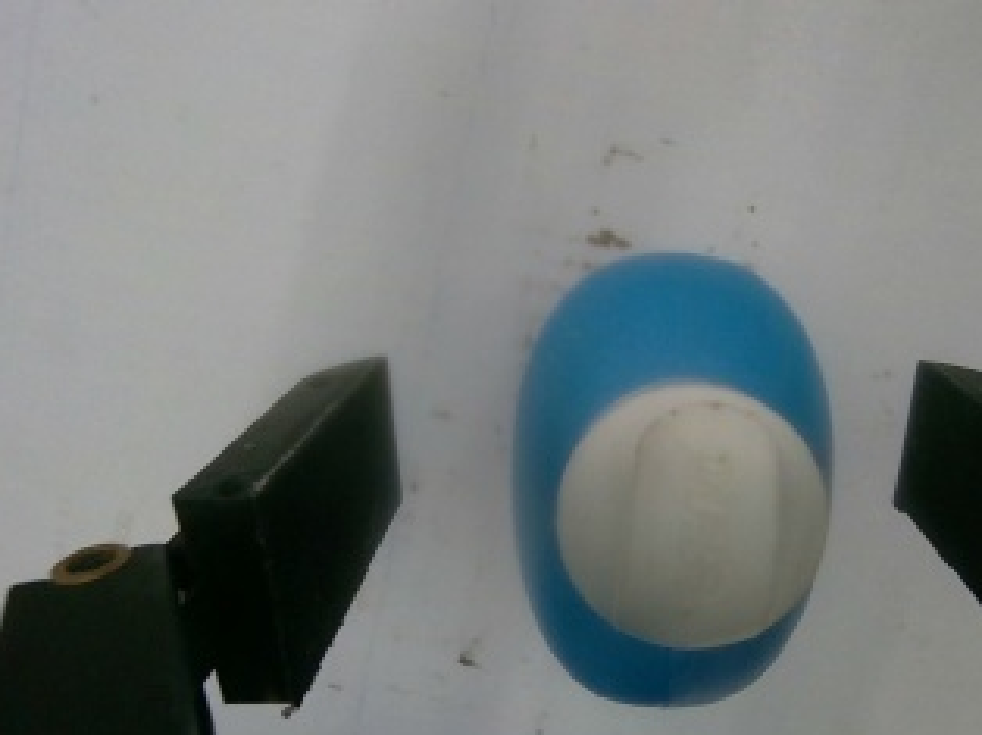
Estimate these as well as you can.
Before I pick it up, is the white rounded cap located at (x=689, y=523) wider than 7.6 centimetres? no
